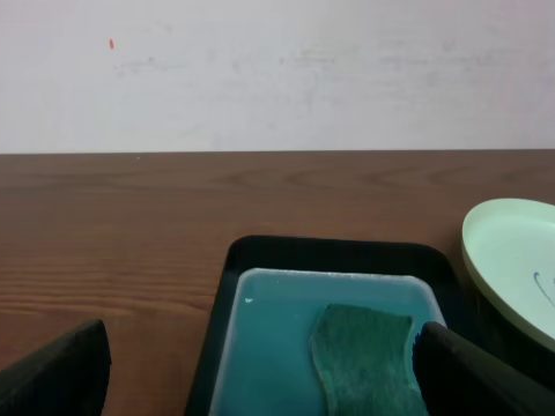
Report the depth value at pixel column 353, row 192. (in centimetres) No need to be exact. 49 centimetres
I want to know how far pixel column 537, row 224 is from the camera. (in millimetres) 384 millimetres
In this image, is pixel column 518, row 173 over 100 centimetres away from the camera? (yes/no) No
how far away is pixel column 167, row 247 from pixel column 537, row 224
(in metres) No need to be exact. 0.37 metres
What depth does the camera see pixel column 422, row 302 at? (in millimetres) 322 millimetres
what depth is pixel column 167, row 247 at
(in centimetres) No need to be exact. 38 centimetres
